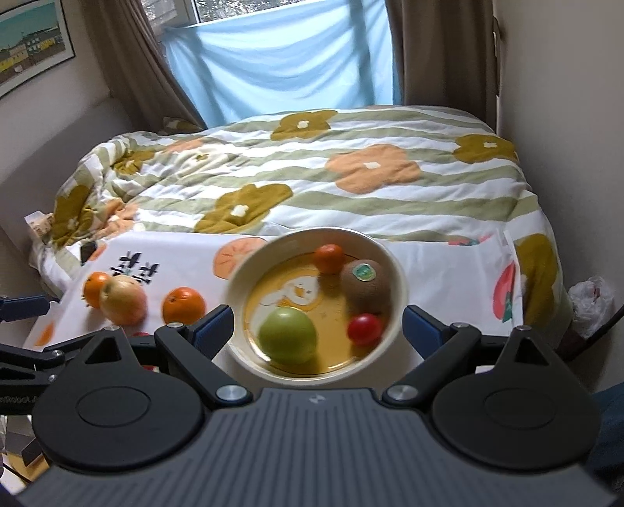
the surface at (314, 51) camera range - 1.323 m.
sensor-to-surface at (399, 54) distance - 1.173 m.
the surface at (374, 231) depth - 0.667 m.
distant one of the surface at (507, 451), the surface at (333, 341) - The surface at (333, 341).
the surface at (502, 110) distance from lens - 1.053 m.
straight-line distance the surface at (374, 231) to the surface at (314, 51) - 1.200 m.
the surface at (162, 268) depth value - 0.424 m.
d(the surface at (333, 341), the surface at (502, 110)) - 1.350 m.
